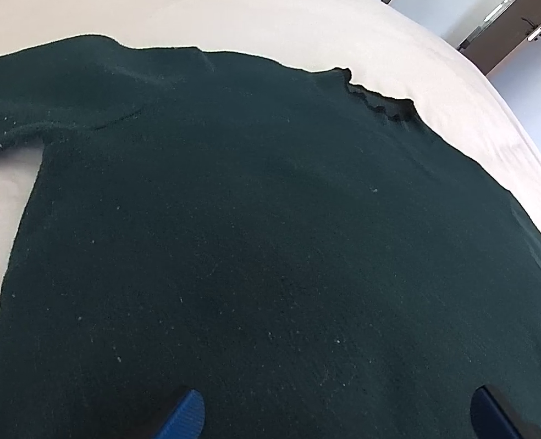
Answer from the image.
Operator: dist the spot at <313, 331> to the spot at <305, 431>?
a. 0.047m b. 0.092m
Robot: a.
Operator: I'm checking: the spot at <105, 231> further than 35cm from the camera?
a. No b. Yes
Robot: a.
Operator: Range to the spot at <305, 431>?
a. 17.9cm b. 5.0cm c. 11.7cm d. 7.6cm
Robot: c.
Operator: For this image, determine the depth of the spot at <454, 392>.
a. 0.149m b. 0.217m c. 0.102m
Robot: a.
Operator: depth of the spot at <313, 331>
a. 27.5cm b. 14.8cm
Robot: b.
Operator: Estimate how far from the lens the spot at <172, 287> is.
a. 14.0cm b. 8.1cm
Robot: a.
